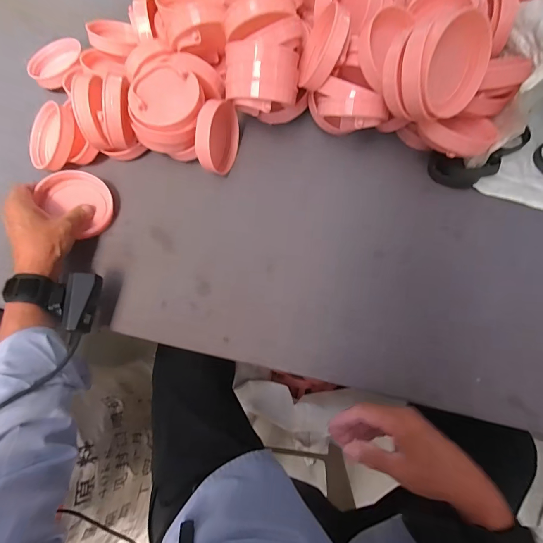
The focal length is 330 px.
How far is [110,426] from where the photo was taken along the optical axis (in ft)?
2.134

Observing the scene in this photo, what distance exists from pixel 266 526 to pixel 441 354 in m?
0.309

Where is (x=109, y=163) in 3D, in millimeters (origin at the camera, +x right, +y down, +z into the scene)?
(-254, -169, 519)

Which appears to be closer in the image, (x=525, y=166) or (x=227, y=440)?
(x=525, y=166)

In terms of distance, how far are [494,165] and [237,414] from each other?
0.568m

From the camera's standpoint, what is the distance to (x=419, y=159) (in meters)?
0.493

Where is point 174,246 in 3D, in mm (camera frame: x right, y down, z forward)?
(-138, -35, 470)

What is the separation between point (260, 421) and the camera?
1.029 metres

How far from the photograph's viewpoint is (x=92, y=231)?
46.4 cm

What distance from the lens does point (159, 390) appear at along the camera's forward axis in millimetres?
555

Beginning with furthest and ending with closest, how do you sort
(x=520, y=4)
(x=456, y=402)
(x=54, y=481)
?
(x=520, y=4)
(x=456, y=402)
(x=54, y=481)

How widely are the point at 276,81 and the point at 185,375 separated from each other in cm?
46.9

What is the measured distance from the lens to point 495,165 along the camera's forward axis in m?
0.453

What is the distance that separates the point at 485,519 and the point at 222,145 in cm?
51.8

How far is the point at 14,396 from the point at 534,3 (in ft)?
2.479

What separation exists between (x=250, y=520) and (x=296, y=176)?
1.550 ft

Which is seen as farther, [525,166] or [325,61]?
[525,166]

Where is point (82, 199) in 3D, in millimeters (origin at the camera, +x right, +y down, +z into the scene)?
(-274, -104, 481)

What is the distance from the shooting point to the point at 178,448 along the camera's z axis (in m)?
0.520

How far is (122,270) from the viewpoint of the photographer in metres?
0.468

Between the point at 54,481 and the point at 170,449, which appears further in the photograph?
the point at 170,449

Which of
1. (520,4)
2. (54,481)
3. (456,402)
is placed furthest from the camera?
(520,4)

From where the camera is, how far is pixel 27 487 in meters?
0.276
